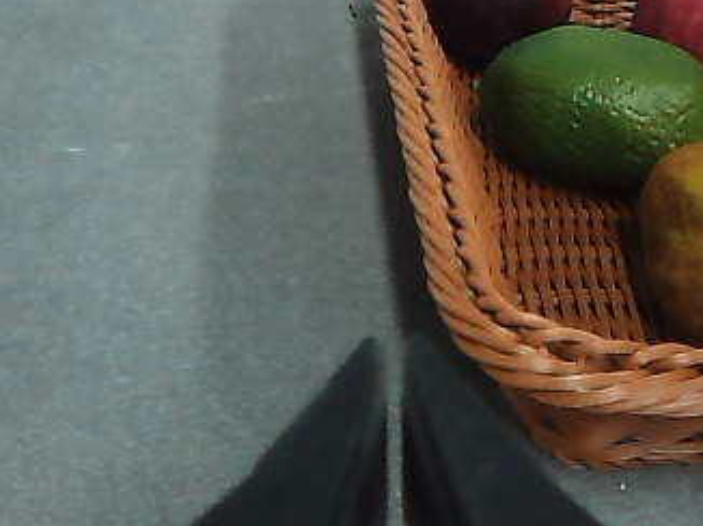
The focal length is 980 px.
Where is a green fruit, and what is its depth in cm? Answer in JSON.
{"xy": [583, 106], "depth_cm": 32.6}
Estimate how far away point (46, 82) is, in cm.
40.7
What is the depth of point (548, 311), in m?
0.30
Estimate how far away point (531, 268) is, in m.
0.32
